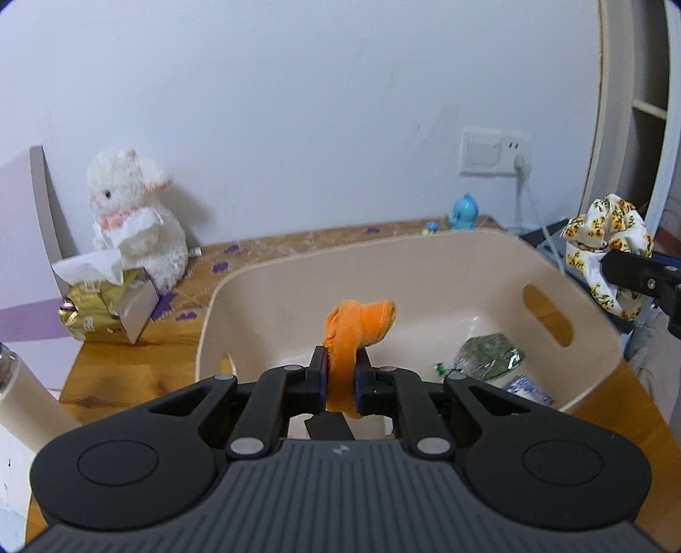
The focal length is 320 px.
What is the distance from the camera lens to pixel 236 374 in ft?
0.803

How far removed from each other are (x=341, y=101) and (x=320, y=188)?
155 millimetres

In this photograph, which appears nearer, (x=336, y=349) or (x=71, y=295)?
(x=336, y=349)

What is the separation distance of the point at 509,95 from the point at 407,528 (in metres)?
0.652

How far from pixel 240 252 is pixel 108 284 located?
23.6 cm

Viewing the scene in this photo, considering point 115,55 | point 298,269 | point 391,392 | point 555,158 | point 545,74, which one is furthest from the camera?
point 555,158

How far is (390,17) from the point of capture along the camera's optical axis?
14.55 inches

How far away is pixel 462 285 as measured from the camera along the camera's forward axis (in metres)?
0.335

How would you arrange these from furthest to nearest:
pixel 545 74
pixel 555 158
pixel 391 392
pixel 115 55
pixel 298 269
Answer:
pixel 555 158 > pixel 545 74 > pixel 115 55 > pixel 298 269 > pixel 391 392

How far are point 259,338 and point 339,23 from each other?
0.460 meters

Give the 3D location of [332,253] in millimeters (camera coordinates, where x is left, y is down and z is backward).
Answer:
(8, -22, -285)

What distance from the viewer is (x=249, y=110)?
16.96 inches

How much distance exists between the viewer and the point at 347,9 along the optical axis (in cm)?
35.6

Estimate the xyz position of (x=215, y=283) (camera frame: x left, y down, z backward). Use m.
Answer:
(0.192, 0.009, -0.457)

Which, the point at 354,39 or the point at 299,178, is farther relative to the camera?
the point at 299,178

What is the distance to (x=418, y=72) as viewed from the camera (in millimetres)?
433

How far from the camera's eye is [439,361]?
31.2 cm

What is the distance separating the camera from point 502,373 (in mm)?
275

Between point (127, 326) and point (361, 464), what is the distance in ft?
1.326

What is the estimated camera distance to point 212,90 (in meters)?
0.399

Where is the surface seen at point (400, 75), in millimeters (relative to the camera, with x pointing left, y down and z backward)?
(-96, -327, -433)

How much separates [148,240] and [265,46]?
337mm

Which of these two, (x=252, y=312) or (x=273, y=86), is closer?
(x=252, y=312)
